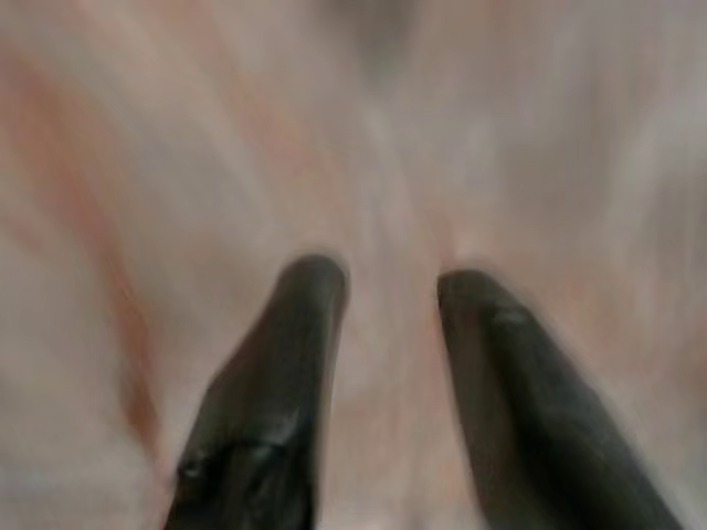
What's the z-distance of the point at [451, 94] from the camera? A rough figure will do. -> 15 cm
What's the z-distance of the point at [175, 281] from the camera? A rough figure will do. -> 18 cm
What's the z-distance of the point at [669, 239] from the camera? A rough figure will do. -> 26 cm
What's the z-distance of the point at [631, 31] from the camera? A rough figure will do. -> 15 cm
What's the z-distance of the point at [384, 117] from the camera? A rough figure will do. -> 15 cm
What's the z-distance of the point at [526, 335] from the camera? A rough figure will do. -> 7 cm
